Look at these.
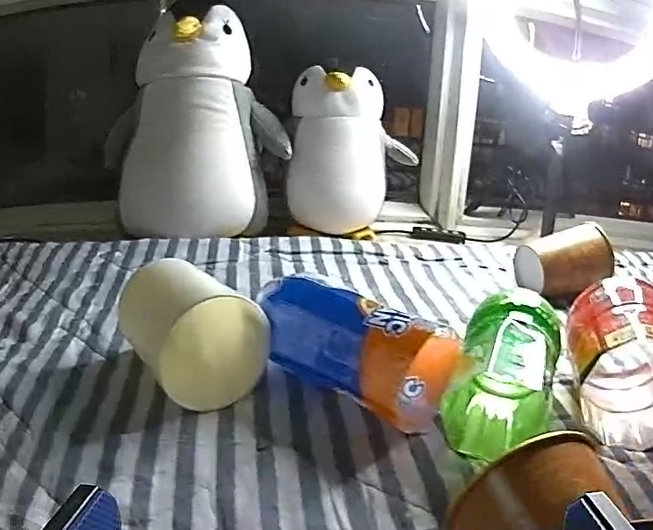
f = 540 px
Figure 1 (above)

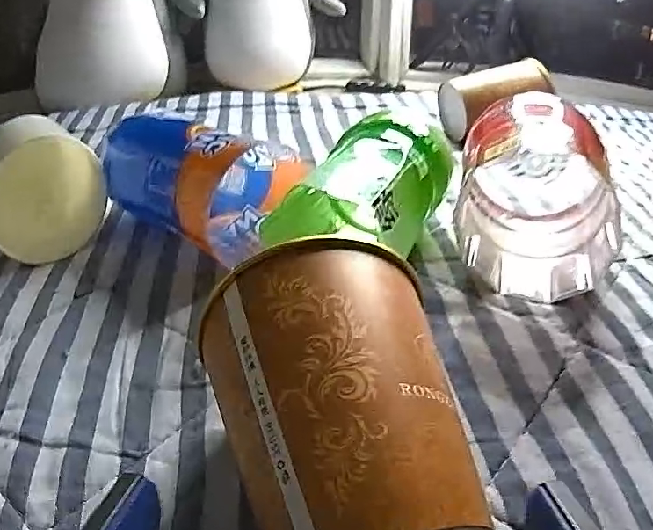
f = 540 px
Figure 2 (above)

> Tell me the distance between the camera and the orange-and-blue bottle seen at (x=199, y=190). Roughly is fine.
24 cm.
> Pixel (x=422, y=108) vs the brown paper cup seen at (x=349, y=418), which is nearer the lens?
The brown paper cup seen at (x=349, y=418).
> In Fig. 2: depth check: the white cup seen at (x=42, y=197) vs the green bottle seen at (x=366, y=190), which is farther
The white cup.
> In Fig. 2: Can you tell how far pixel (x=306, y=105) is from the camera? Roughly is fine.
50 cm.
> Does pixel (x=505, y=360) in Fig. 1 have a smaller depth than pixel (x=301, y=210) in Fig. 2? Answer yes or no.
No.
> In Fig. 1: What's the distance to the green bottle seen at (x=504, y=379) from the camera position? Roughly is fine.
25 cm.
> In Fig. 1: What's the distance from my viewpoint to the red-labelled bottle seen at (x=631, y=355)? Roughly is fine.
28 cm.
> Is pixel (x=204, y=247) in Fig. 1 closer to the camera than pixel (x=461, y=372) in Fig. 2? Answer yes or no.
No.
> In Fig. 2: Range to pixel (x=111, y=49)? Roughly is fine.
50 cm.
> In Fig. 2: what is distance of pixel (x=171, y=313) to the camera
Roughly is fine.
24 cm.
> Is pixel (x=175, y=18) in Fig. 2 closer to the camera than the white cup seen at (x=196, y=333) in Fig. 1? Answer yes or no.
No.
